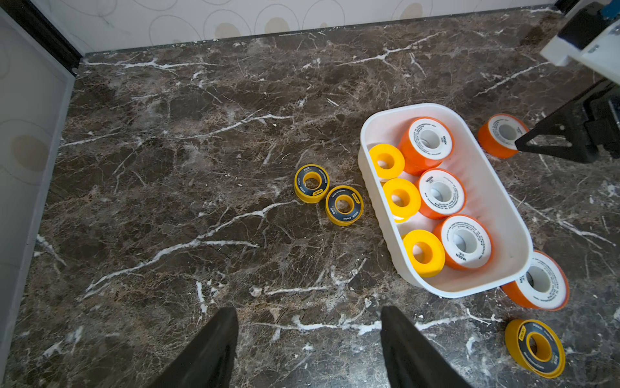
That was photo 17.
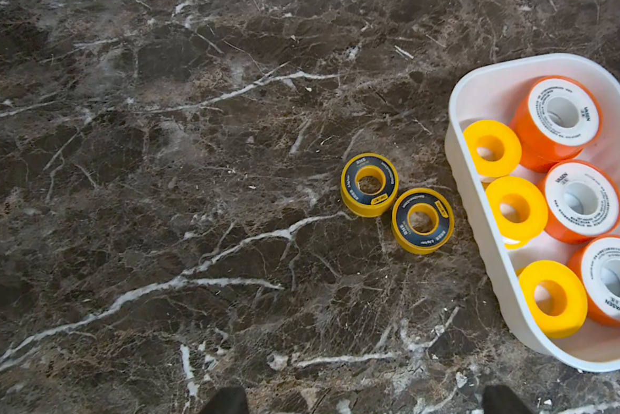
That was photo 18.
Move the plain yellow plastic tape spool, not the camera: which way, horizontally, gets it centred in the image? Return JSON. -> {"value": "left"}
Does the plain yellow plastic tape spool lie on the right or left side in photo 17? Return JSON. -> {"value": "right"}
